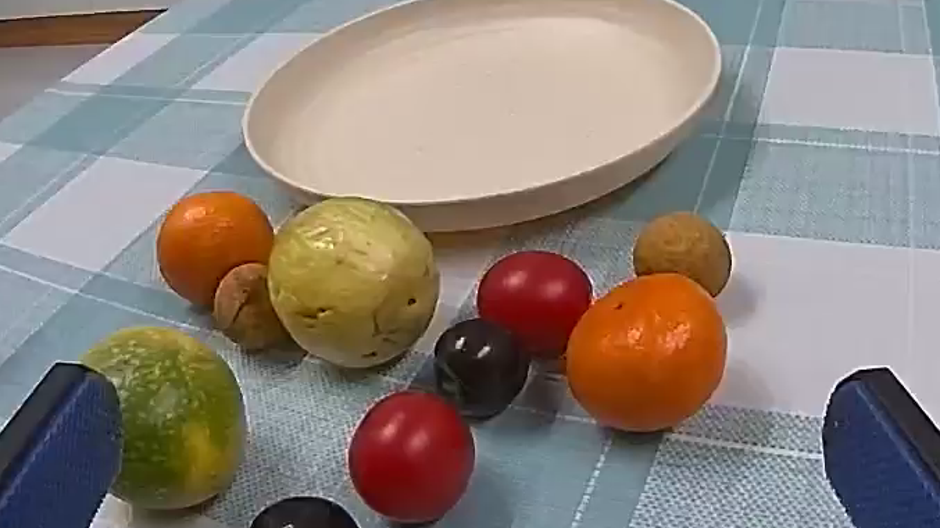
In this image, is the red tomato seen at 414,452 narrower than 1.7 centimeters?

No.

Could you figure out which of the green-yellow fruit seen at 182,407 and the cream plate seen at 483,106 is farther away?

cream plate

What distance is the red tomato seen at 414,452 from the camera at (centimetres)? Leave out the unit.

18

